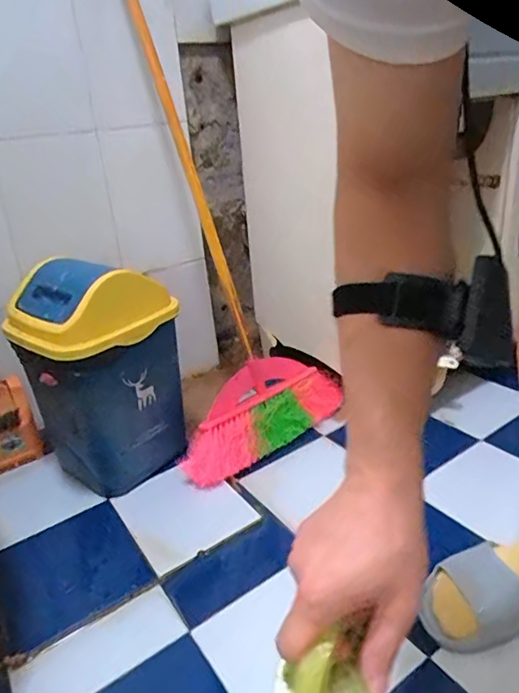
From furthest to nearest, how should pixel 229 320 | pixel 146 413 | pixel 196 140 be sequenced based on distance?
pixel 229 320, pixel 196 140, pixel 146 413

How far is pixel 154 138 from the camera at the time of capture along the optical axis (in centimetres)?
114.2

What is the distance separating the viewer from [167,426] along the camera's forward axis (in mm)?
918

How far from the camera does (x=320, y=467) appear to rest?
1.010 metres

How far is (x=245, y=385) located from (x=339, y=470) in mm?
253

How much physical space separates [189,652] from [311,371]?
1.843ft

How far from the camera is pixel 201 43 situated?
41.52 inches

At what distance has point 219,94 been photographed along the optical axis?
3.698 ft

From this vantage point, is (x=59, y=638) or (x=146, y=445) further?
(x=146, y=445)

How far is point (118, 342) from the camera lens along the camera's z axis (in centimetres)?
76.6

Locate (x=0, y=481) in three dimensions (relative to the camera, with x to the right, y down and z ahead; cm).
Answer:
(-47.6, 24.7, 94.9)

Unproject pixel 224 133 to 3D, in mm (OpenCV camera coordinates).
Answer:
(-82, -490, 1165)

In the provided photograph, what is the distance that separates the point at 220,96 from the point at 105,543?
94.6 centimetres

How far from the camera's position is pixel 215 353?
4.325 ft

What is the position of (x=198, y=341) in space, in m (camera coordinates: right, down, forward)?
(-0.152, -0.013, 1.265)

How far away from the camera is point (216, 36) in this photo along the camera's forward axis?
42.19 inches

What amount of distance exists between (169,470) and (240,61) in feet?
2.667

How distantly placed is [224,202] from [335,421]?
570 mm

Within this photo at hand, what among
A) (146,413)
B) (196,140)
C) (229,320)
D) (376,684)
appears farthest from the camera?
(229,320)

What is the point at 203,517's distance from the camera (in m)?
1.004

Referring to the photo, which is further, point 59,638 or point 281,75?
point 281,75

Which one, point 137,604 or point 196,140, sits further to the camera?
point 196,140

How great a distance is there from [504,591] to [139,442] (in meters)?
0.574
